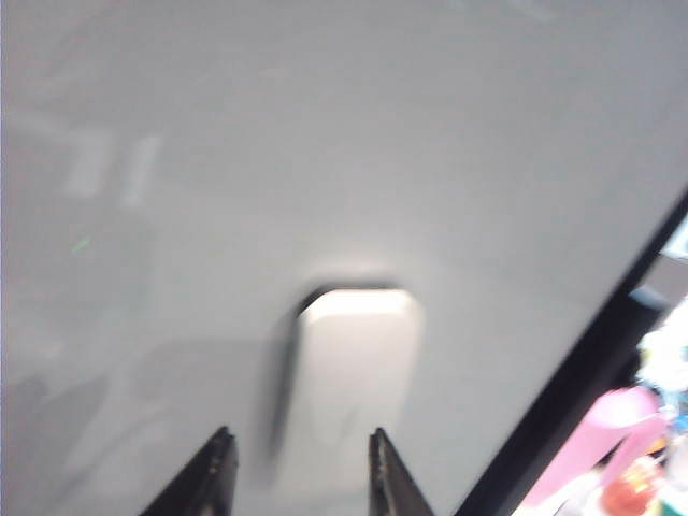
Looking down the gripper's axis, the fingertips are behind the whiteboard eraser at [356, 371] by 134 mm.
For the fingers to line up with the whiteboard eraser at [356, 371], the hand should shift 10 mm to the right.
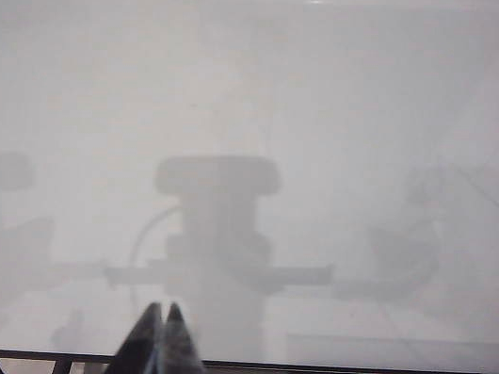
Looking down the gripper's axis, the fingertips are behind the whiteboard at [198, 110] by 162 mm.
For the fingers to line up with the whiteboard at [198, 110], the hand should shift 3 mm to the right.
